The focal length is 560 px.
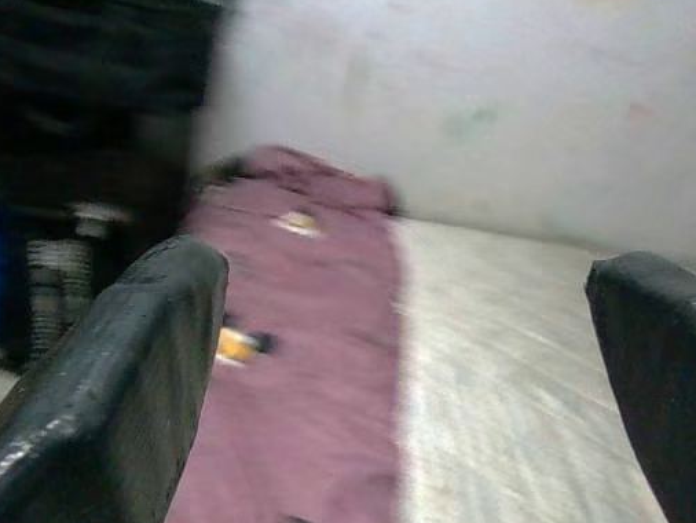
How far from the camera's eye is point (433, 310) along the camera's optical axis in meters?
1.03

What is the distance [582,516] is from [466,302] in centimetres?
49.6

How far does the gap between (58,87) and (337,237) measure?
0.58 m

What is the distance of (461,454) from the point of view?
2.297 feet

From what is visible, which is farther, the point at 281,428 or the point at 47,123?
the point at 47,123

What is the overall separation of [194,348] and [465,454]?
679 millimetres

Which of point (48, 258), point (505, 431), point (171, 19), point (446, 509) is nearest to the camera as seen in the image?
point (446, 509)

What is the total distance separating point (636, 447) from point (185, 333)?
7.2 centimetres

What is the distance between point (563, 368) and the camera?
0.92 metres

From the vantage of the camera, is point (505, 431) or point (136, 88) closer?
point (505, 431)

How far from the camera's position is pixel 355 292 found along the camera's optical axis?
98.5cm

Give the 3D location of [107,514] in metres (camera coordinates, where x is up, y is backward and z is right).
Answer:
(-0.027, -0.062, -0.026)

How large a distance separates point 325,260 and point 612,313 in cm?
98.1

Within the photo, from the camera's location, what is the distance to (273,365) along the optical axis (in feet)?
2.54

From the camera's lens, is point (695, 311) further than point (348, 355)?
No

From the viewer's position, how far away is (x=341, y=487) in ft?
1.93

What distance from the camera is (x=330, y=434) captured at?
0.66 m

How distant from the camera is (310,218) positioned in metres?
1.23

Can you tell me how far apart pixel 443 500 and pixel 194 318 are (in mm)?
619

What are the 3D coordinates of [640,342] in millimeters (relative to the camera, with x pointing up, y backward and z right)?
(-12, -85, 45)

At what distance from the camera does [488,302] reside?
3.605ft

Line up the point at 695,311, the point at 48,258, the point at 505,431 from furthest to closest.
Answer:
the point at 48,258, the point at 505,431, the point at 695,311

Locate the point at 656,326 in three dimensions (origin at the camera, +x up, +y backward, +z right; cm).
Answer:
(-0.9, -8.0, 4.5)
